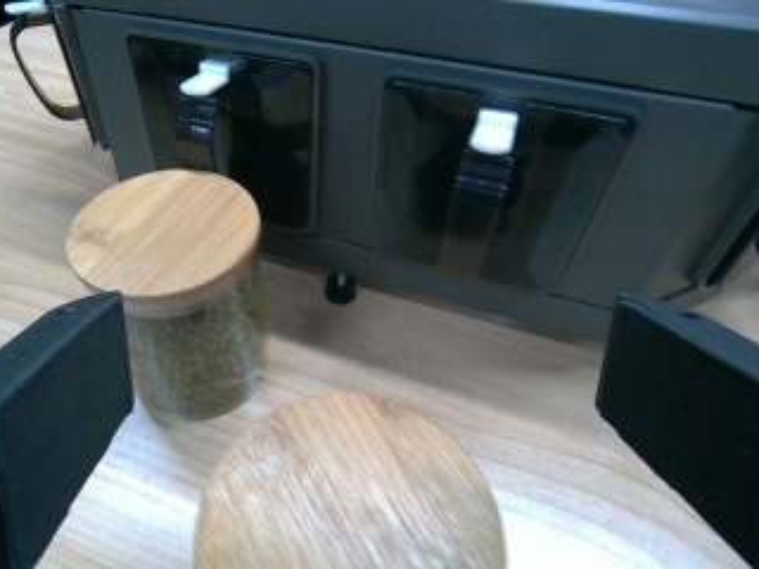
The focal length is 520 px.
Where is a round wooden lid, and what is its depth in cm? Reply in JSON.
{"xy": [349, 499], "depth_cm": 11.6}
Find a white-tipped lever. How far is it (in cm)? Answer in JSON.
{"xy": [494, 129], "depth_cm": 16.6}
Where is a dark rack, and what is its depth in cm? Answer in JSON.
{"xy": [349, 131], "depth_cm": 20.2}
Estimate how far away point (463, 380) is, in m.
0.239
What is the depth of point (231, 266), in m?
0.168
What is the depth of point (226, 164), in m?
0.217
